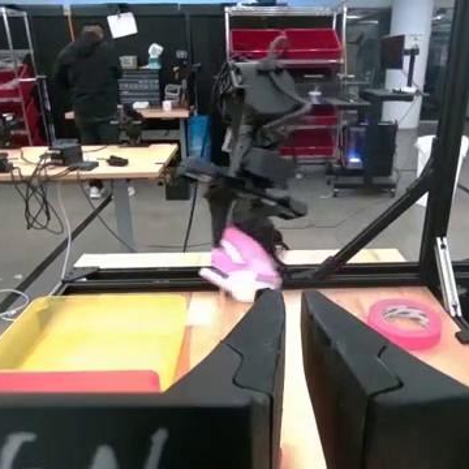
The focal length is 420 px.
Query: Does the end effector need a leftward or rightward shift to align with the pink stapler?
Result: left
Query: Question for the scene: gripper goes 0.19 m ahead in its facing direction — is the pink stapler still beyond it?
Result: yep
